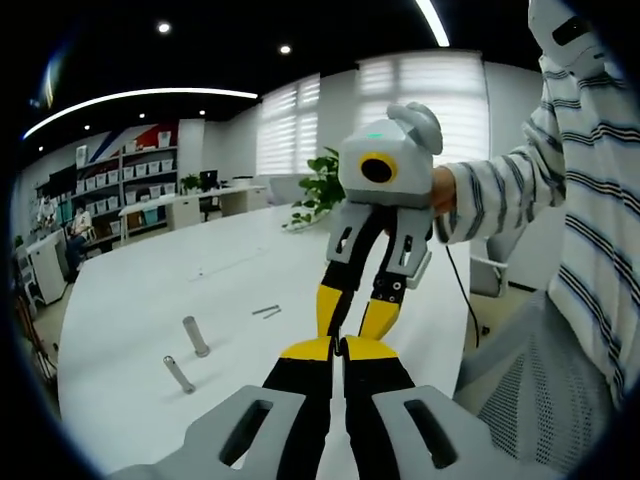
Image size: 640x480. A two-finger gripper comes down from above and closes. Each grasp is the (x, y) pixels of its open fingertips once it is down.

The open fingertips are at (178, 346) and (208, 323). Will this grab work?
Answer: Yes

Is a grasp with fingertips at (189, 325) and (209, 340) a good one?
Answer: Yes

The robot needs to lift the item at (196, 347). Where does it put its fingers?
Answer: [[183, 340], [207, 331]]

